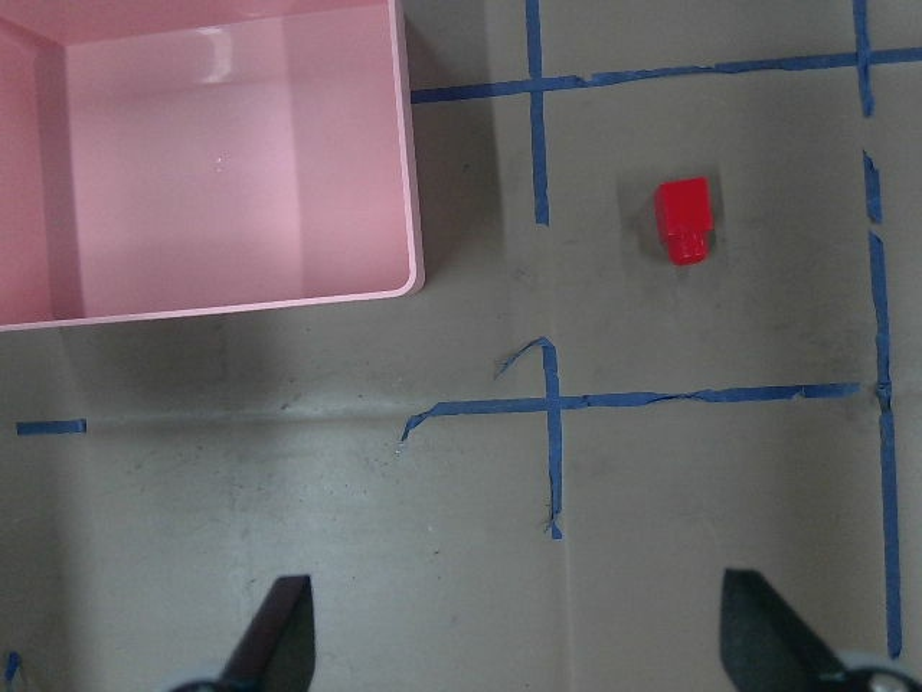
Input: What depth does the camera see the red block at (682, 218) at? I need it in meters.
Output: 0.460m
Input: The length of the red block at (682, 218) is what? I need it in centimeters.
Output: 5.8cm
